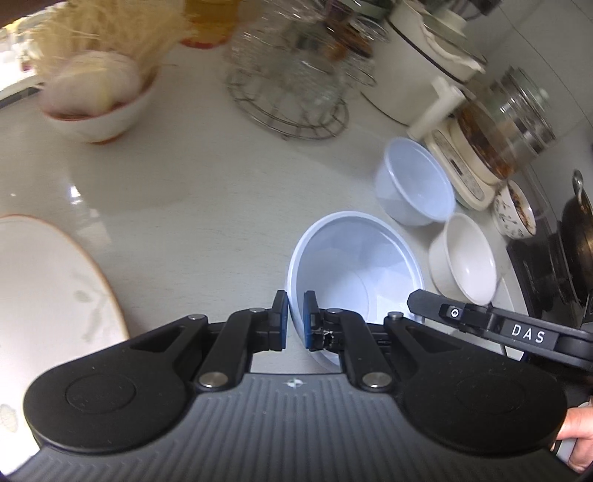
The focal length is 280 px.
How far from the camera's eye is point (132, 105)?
0.172 meters

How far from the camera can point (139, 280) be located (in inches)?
7.36

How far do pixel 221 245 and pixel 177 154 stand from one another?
0.333 feet

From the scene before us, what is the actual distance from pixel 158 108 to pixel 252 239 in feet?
0.590

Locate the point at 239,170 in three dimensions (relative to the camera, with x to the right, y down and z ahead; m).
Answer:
(-0.055, -0.061, 0.262)

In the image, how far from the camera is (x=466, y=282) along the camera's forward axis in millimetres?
322

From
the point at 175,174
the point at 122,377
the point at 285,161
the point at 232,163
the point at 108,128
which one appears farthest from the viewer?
the point at 285,161

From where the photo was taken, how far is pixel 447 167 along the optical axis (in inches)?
14.60

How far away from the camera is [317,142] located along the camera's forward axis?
1.052 ft

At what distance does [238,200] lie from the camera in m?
0.249

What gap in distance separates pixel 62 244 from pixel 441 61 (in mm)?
463

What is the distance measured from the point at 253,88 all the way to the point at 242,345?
0.301m

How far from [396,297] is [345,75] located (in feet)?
0.714

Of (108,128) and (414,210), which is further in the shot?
(414,210)

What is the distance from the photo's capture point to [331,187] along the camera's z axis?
30.0 cm

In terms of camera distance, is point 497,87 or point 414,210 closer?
point 414,210

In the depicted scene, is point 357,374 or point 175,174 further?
point 175,174

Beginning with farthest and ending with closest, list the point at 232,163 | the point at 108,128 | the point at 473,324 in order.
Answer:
the point at 232,163 → the point at 108,128 → the point at 473,324

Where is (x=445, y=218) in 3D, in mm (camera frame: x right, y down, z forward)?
(173, -17, 290)

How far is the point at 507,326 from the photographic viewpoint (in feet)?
0.403

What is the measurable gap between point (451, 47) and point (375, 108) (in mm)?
170

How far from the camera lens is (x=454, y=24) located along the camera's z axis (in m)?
0.281

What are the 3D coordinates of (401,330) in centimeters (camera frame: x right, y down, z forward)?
(3.7, 3.4, 8.8)
